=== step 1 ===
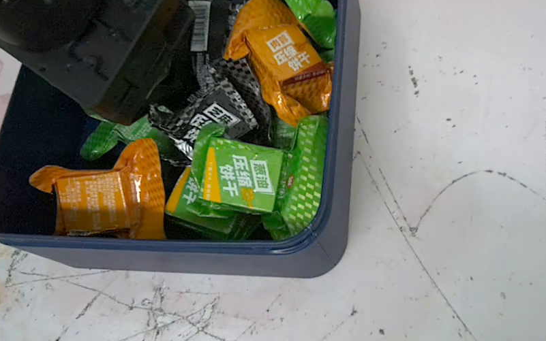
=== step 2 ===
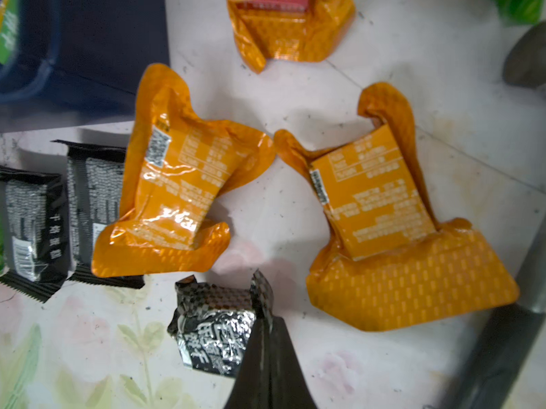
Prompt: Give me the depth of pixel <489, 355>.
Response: 9 centimeters

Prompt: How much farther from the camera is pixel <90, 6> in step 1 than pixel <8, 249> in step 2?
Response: 7 centimeters

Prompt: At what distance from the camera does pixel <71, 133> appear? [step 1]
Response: 31 centimeters

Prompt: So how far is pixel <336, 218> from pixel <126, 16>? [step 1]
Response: 13 centimeters

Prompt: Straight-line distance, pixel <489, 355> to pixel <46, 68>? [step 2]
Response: 18 centimeters

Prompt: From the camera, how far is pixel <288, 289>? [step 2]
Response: 12 centimeters

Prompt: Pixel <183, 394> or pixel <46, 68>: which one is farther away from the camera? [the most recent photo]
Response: pixel <183, 394>

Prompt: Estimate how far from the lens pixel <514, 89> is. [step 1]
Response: 25 centimeters

